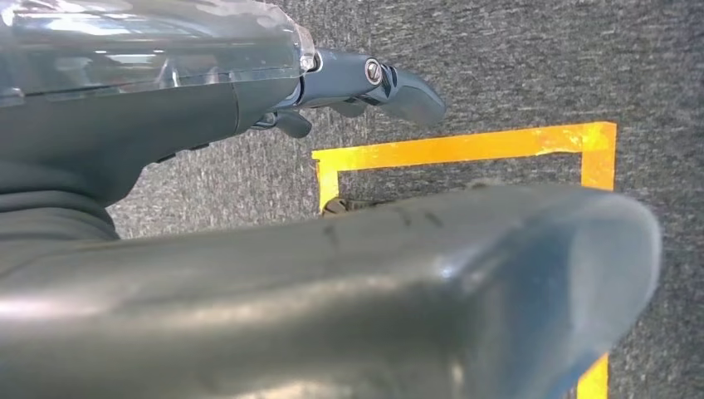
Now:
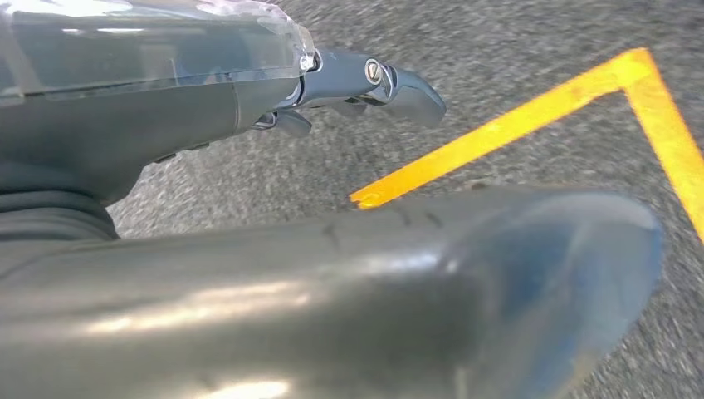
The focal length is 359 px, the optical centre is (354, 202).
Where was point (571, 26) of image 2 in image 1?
out of view
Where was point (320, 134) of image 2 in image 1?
hidden
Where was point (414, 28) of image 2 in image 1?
out of view
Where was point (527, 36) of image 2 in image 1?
out of view
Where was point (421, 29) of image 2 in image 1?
out of view
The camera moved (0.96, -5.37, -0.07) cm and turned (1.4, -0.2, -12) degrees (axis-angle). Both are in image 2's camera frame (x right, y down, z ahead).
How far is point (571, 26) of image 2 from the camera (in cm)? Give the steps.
Same point in image 1: out of view, so can't triangulate
Depth ≈ 46.9 cm
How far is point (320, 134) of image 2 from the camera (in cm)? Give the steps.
Same point in image 1: hidden, so can't triangulate
Depth ≈ 60.2 cm
